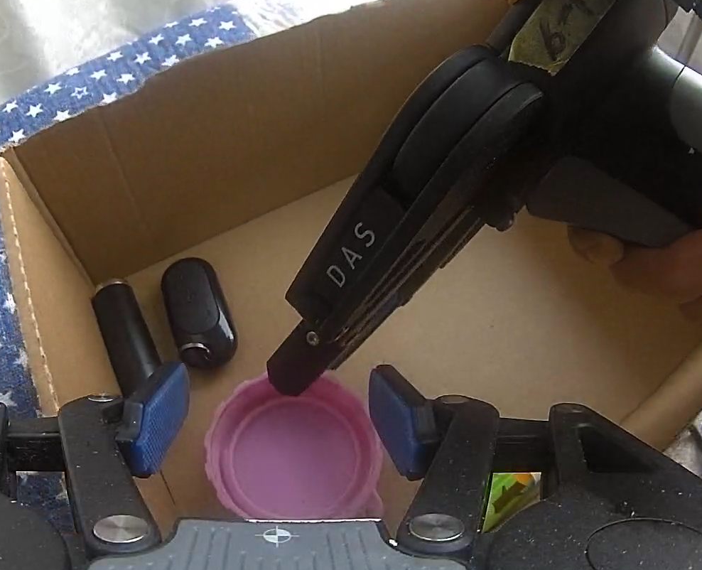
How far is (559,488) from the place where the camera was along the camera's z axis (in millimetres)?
73

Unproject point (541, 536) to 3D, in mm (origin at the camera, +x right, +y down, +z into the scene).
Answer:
(26, 33, 62)

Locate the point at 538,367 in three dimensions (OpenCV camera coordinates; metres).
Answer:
(0.094, 0.041, 0.252)

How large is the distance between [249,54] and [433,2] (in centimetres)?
9.5

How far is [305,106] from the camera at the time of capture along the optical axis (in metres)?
0.24

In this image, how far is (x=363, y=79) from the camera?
0.25m

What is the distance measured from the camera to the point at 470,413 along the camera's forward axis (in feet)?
0.33

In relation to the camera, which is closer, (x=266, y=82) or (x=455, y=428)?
(x=455, y=428)

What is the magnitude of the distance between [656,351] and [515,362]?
85mm

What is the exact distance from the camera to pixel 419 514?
0.07 metres

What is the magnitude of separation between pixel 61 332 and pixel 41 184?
0.07 m

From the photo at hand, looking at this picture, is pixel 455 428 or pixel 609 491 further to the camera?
pixel 455 428

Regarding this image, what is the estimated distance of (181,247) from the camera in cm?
26.9

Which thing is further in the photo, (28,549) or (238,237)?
(238,237)

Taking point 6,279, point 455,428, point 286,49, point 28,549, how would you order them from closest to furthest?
point 28,549 < point 455,428 < point 286,49 < point 6,279

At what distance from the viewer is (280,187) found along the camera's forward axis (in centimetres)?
27.8

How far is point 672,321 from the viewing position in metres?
0.26

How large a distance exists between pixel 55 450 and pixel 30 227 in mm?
115

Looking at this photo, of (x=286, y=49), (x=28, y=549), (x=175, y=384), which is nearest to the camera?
(x=28, y=549)

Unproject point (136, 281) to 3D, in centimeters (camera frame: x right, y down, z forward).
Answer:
(-11.0, -0.1, 25.9)

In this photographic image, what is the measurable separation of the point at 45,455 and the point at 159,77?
152 millimetres

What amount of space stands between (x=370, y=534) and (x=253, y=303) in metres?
0.21

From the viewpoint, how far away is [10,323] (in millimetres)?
244
